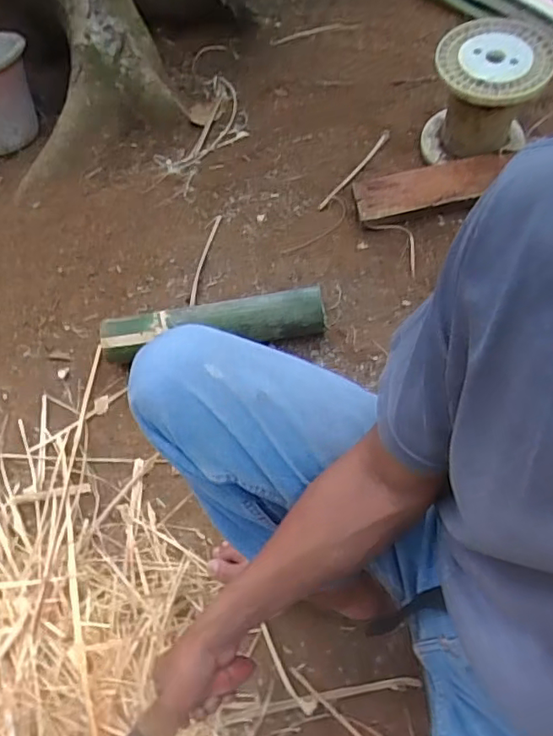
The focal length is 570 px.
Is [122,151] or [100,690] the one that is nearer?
[100,690]

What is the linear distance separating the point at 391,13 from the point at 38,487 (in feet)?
4.616

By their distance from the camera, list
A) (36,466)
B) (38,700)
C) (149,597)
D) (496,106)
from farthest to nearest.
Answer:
(496,106), (36,466), (149,597), (38,700)

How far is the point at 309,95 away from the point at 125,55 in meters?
0.424

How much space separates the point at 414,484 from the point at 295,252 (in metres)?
0.733

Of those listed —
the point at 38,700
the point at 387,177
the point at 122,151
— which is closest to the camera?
the point at 38,700

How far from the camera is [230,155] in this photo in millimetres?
1275

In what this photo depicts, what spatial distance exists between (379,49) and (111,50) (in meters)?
0.641

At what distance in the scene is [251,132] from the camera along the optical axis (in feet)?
4.287

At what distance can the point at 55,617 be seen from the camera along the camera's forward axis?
73.3cm

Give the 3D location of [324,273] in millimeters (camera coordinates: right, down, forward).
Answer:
(90, -176, 1074)

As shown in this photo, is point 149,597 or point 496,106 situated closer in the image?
point 149,597

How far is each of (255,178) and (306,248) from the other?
0.229 m

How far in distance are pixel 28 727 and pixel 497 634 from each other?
573 millimetres

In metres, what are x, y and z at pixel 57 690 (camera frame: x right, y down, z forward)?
(-0.262, 0.386, 0.677)

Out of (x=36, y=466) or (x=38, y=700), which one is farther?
(x=36, y=466)

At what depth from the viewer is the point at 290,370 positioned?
20.94 inches

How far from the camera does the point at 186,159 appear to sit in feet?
4.217

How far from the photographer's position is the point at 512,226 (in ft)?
0.948

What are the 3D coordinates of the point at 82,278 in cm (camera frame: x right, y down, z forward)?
(-38.1, -17.4, 111.9)

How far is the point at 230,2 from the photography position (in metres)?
1.319

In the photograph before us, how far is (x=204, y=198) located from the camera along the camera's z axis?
120.7 centimetres

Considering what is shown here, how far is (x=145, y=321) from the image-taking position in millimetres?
950
